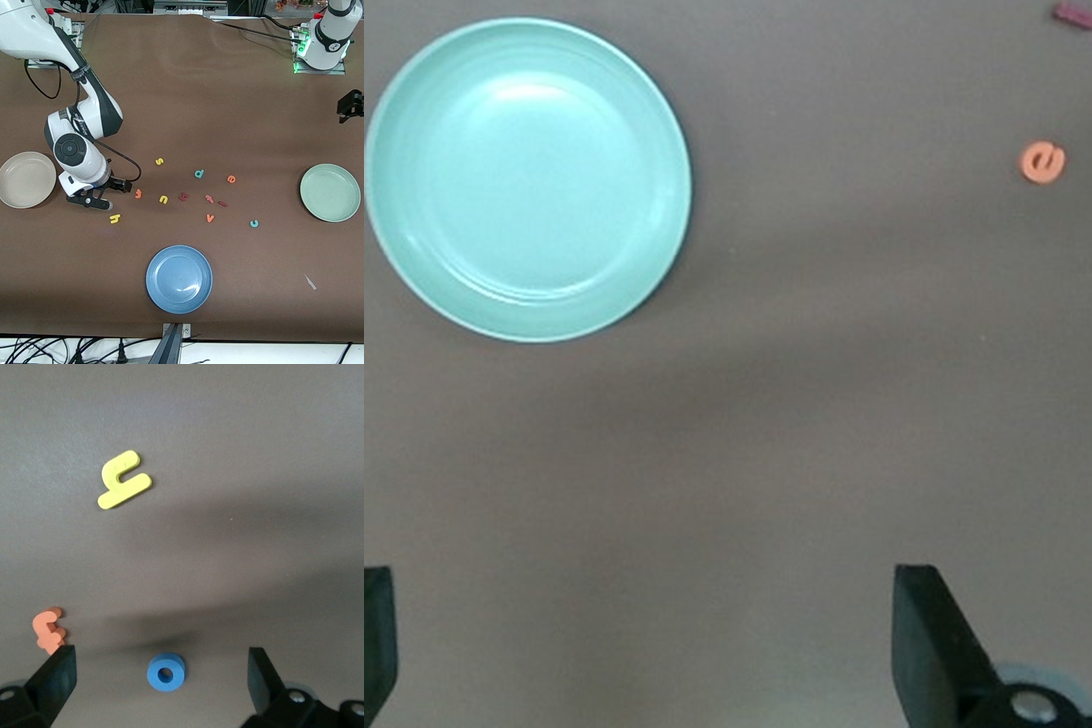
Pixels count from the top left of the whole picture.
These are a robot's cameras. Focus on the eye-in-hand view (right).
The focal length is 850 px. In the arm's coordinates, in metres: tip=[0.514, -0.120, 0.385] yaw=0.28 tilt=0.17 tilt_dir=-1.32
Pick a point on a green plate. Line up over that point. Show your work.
Green plate: at (524, 180)
Going straight down, the gripper lands at: (684, 216)
Gap right in the image ≈ -0.100 m
Gap up in the image ≈ 0.022 m
Image right, in the arm's axes = (cos(yaw), sin(yaw)) = (cos(0.28), sin(0.28)) = (0.961, 0.276)
Image up, in the arm's axes = (-sin(yaw), cos(yaw)) = (-0.276, 0.961)
Move = gap right · image right + gap up · image up = -0.100 · (0.961, 0.276) + 0.022 · (-0.276, 0.961) = (-0.102, -0.006) m
Goal = tip + move = (0.514, -0.120) + (-0.102, -0.006) = (0.412, -0.126) m
Length of the move = √((-0.102)² + (-0.006)²) = 0.102 m
Already lined up (within 0.02 m)? 0.102 ≥ 0.02, so no
